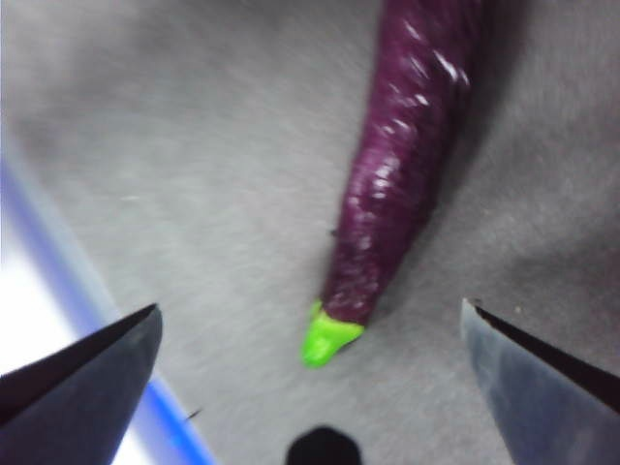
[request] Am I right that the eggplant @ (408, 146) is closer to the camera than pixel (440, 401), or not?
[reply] yep
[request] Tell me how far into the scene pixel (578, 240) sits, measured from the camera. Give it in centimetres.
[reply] 16.9 centimetres
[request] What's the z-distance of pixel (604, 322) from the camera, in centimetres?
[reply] 16.7 centimetres
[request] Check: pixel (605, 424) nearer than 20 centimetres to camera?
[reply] yep
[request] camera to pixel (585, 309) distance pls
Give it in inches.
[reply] 6.6 inches
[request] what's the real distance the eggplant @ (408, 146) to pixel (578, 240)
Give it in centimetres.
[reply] 7.8 centimetres
